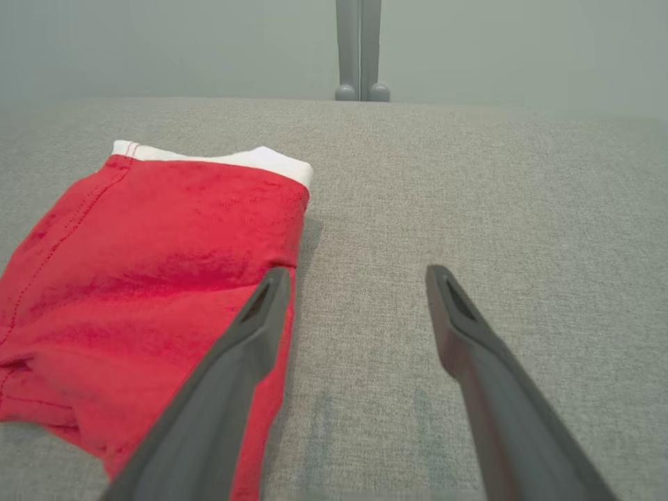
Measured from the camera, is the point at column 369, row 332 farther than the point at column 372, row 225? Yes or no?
No.
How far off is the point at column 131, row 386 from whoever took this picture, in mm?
I'd estimate 140 millimetres.
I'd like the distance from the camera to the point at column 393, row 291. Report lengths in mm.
About 196 millimetres from the camera.
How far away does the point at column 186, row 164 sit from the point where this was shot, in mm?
That's 187 millimetres.
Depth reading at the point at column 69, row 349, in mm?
It's 153 millimetres away.
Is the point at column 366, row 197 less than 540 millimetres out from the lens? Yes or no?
Yes.
